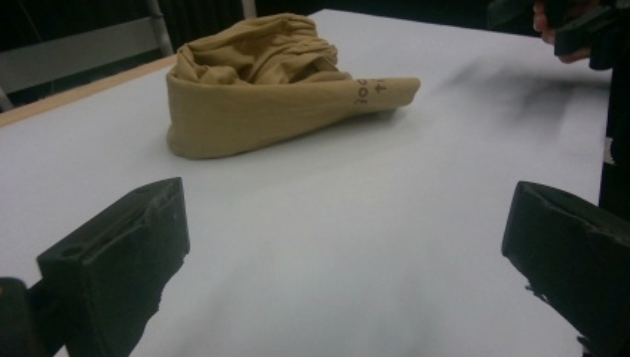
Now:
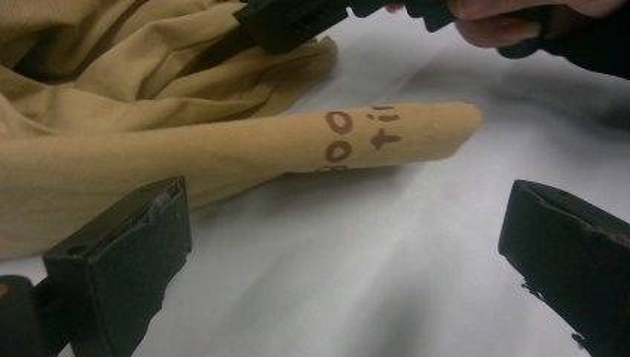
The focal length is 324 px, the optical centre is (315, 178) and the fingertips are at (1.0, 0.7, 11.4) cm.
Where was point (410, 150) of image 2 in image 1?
[392, 95]
